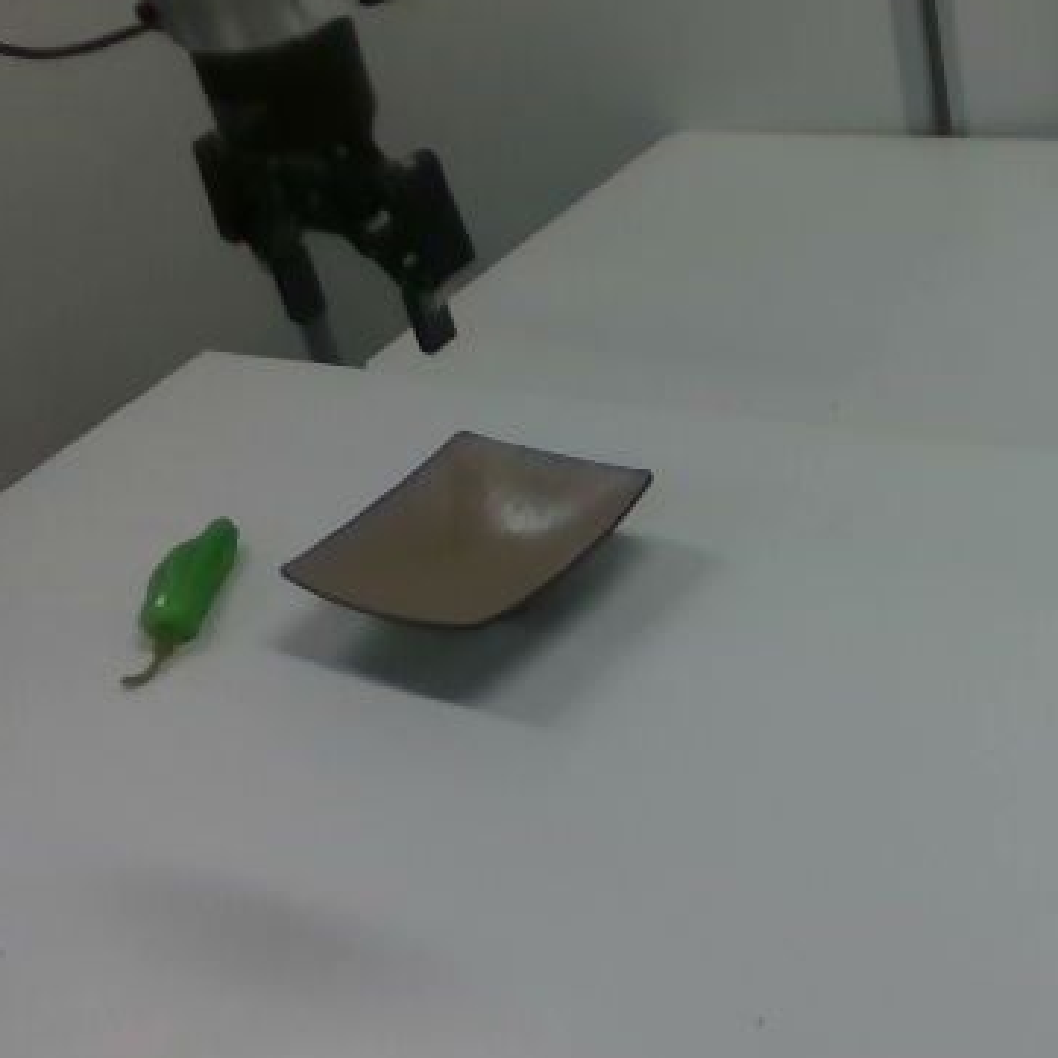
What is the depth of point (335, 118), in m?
0.826
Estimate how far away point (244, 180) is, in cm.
90.8
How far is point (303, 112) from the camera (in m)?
0.816
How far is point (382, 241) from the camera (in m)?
0.860
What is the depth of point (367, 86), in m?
0.843
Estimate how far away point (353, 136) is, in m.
0.836
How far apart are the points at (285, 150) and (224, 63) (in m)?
0.047
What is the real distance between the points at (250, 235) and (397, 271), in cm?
10.8
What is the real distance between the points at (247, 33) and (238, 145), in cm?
6.3
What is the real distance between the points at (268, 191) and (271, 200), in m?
0.005
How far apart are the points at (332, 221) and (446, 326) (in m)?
0.076
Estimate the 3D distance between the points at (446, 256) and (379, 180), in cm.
4.7
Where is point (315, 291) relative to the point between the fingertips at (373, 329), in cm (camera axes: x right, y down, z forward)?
-3.5, -2.2, 1.9
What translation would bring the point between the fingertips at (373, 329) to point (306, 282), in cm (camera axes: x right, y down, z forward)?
-3.8, -2.6, 1.2
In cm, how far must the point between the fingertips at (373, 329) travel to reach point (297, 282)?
4.9
